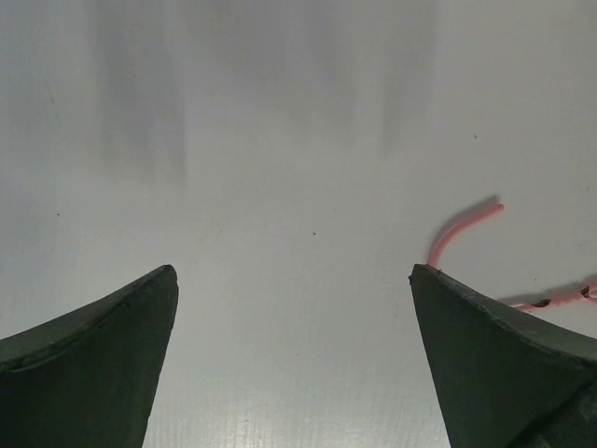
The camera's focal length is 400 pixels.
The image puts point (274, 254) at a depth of 19.0cm.
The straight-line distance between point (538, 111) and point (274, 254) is 14.5cm.
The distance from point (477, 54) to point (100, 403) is 19.7cm.
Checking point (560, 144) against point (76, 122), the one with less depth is point (76, 122).
